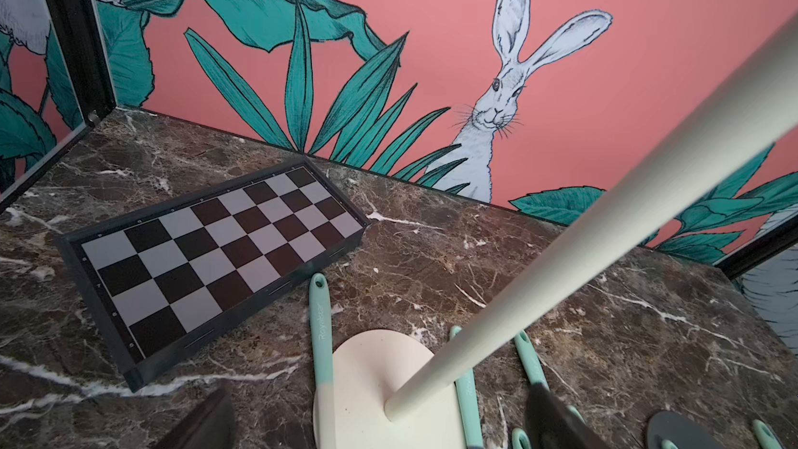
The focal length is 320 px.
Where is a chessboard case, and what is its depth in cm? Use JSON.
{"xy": [140, 369], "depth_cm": 22.1}
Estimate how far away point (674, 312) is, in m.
0.518
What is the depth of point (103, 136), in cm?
37.8
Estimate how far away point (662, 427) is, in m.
0.359
